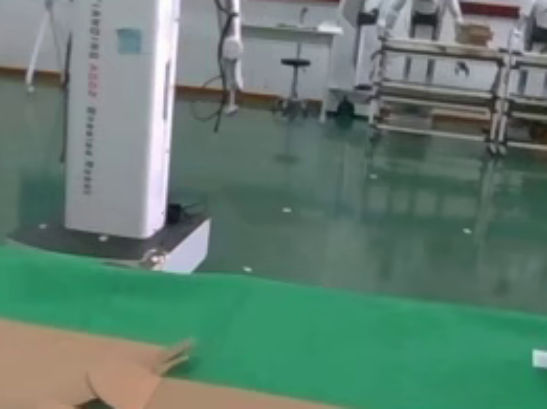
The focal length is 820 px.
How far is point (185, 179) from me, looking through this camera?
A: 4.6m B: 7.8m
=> A
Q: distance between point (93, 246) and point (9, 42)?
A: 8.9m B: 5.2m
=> B
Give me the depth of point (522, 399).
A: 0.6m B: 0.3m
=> A
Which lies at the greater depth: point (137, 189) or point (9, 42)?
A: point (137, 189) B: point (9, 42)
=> B
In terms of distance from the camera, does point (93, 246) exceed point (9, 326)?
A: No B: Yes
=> B
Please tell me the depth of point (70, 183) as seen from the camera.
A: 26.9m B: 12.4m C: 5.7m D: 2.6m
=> D
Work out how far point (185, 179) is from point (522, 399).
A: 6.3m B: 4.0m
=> B
